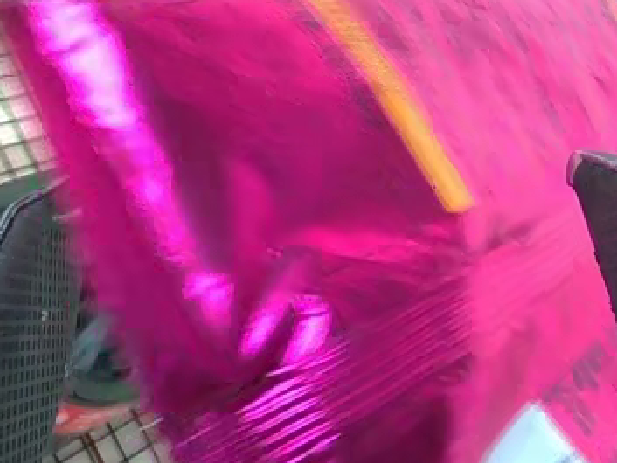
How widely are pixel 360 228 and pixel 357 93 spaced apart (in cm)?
2.6

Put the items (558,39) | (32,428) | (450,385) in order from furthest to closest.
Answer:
(558,39), (450,385), (32,428)

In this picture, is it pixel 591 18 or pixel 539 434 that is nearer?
pixel 539 434

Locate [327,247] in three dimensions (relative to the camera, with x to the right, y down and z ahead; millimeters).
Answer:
(3, 2, 107)

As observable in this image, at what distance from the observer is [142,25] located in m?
0.10

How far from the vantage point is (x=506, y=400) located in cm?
12.2

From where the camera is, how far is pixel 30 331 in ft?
0.26

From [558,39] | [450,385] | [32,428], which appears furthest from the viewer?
[558,39]

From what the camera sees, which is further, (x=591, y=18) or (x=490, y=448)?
(x=591, y=18)

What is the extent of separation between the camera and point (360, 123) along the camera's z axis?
0.12 meters

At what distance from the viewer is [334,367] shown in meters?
0.10

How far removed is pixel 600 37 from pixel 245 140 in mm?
121

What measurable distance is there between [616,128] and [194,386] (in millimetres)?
120

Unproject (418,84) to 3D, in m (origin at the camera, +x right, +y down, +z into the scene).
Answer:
(0.021, -0.028, 0.132)

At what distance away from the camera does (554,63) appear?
0.16 m

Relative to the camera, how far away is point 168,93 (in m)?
0.10

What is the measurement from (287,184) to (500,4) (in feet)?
0.29

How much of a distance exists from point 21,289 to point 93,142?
0.03 meters

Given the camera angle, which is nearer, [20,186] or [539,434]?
[20,186]

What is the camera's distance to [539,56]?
160mm

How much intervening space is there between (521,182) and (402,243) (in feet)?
0.12

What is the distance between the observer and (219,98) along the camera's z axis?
0.11 m

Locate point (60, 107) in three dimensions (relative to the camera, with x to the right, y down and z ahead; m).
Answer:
(-0.034, -0.017, 0.092)
